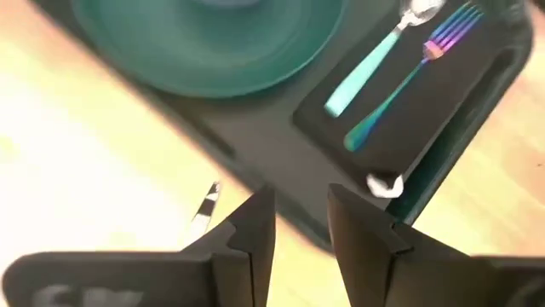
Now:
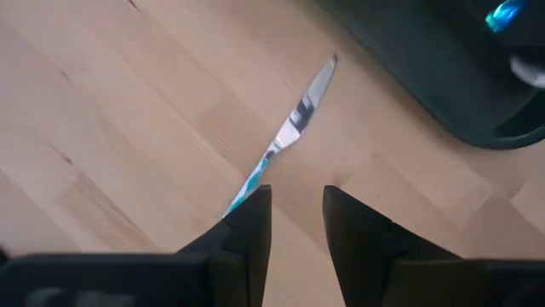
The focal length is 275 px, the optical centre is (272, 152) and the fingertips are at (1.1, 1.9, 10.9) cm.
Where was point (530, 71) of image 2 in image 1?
[383, 184]
